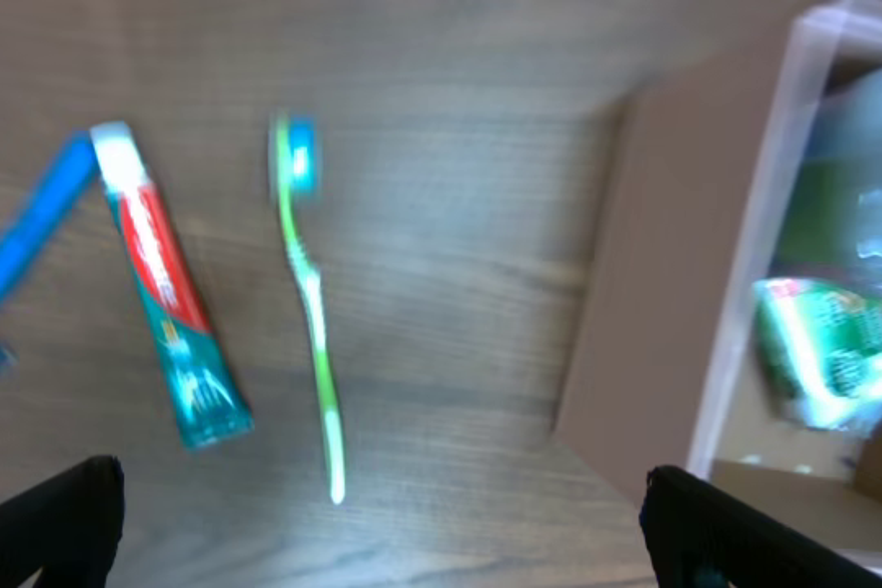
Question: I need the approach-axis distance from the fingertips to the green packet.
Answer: Roughly 153 millimeters.

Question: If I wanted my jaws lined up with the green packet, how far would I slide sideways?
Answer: Right 224 millimeters.

